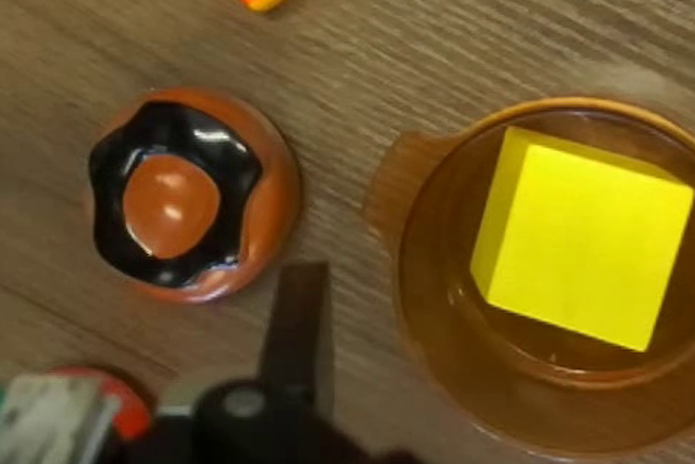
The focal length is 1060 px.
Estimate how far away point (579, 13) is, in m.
0.27
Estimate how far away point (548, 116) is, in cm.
26.8
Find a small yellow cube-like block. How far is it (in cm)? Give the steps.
Position in the image: (590, 209)
Opposite edges: (485, 209), (672, 265)
Apparent size = √((672 - 485)² + (265 - 209)²) = 195 px
Actual size ≈ 4.7 cm
Distance = focal length × actual size / apparent size = 1060 × 4.7 / 195 = 25.5 cm
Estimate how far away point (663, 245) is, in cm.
24.6
